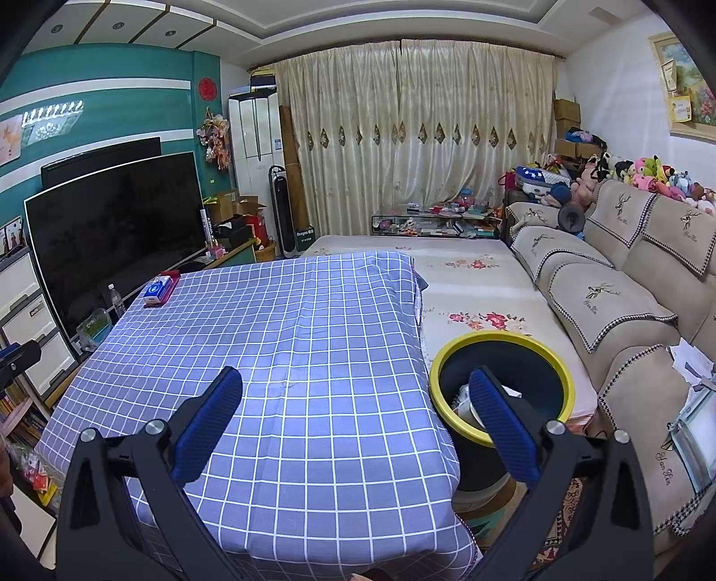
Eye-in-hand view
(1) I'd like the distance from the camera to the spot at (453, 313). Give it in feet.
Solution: 4.4
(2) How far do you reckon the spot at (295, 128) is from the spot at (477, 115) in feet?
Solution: 6.4
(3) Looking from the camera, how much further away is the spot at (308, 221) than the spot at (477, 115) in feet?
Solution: 2.9
